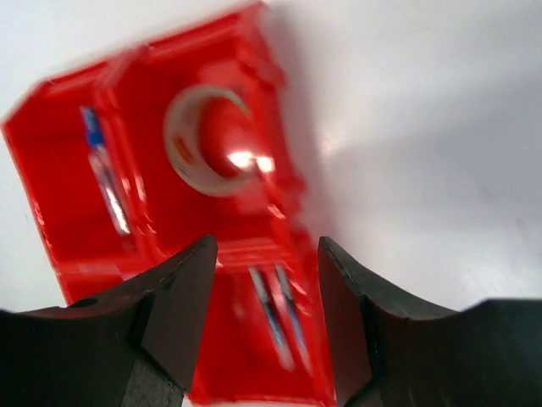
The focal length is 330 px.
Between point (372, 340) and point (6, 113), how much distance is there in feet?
1.581

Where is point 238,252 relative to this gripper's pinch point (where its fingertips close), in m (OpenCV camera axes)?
(-0.024, 0.018, 0.095)

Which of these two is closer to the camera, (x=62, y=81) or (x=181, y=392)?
(x=181, y=392)

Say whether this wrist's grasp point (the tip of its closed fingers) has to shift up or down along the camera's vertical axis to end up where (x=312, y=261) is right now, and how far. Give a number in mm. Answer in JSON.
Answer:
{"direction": "down", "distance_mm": 30}

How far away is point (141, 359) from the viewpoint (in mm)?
72

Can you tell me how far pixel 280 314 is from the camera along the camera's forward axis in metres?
0.329

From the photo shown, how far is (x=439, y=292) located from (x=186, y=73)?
295 millimetres

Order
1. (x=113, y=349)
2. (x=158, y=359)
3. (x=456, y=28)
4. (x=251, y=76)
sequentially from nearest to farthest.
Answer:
1. (x=113, y=349)
2. (x=158, y=359)
3. (x=251, y=76)
4. (x=456, y=28)

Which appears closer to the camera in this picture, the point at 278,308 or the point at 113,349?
the point at 113,349

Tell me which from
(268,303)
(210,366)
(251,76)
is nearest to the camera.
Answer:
(251,76)

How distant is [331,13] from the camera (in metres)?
0.256

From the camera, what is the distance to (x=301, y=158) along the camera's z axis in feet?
0.954

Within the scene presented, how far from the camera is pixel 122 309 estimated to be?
0.226 feet

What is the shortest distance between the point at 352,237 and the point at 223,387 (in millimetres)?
187

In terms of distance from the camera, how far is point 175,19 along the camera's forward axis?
295 mm

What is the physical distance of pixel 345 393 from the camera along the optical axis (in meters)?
0.090

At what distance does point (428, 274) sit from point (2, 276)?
546 millimetres

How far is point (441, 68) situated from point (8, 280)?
1.902ft

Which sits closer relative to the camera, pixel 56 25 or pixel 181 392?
pixel 181 392

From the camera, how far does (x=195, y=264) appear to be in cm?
11.7

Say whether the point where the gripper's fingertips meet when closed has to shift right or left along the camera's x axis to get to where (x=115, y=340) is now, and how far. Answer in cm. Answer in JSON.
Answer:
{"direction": "left", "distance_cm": 2.4}

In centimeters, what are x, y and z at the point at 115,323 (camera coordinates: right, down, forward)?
(-3.0, 2.3, 6.1)

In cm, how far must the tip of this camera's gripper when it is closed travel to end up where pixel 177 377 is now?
6.6

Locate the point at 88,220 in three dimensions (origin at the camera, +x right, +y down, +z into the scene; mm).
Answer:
(-195, 19, 339)

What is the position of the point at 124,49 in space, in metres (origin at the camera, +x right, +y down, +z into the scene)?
(-0.149, -0.146, 0.318)

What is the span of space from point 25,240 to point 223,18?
0.388 m

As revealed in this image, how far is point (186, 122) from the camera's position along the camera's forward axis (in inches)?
11.56
